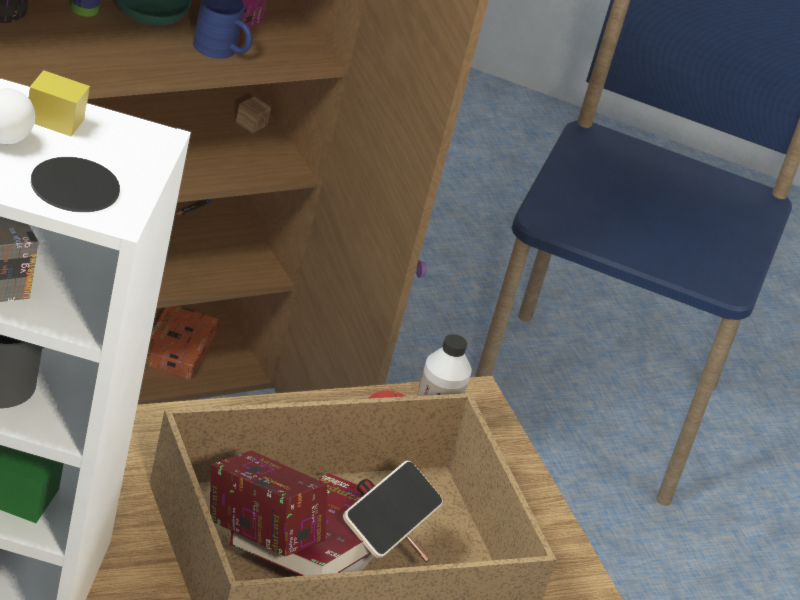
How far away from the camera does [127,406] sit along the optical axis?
2.783m

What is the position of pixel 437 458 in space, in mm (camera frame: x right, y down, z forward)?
(48, 202, 3218)

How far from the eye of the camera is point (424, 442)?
3191 millimetres

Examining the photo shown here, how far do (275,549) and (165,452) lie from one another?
0.213 metres

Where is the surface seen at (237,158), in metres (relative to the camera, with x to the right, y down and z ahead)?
(-0.278, -0.242, 4.319)

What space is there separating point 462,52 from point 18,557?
116.5 cm

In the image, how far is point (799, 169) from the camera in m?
5.507

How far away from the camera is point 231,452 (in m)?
3.093

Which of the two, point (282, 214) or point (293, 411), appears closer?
point (293, 411)

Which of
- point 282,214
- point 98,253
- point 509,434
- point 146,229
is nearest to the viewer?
point 146,229

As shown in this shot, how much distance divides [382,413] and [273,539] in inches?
11.74

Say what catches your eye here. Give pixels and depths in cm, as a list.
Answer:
- phone [393, 509]: 300.5 cm
- coaster [75, 184]: 252.6 cm

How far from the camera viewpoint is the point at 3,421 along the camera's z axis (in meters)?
2.666

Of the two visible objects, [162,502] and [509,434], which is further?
[509,434]

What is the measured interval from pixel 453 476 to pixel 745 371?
6.024ft

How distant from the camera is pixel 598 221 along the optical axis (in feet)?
14.482

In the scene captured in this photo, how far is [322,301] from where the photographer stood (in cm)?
433.1

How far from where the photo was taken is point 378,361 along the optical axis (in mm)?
4076
